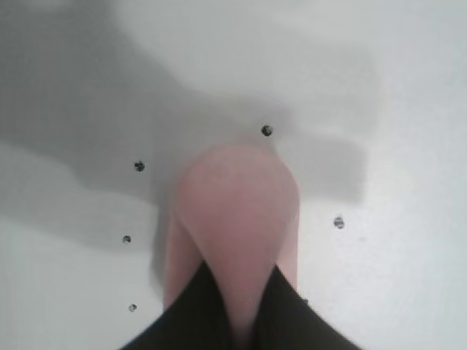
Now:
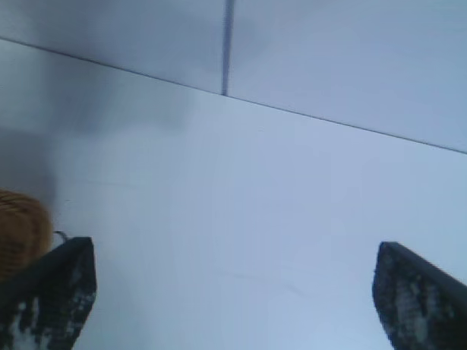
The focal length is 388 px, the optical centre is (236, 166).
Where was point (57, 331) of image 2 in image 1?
on the gripper
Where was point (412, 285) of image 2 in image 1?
on the gripper
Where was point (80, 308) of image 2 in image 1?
on the gripper
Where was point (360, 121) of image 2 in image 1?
out of view
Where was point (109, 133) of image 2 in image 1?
out of view
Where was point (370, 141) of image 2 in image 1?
out of view
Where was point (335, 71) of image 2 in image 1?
out of view
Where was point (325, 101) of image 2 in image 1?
out of view
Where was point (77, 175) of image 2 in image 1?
out of view
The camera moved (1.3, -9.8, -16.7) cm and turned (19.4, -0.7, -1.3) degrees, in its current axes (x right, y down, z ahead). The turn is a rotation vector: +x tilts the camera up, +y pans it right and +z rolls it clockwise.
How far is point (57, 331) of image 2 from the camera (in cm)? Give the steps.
In image 1: it moves with the camera, so can't triangulate
Depth ~ 9.8 cm
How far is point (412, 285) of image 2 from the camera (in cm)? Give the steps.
In image 1: it moves with the camera, so can't triangulate
Depth ~ 10.0 cm
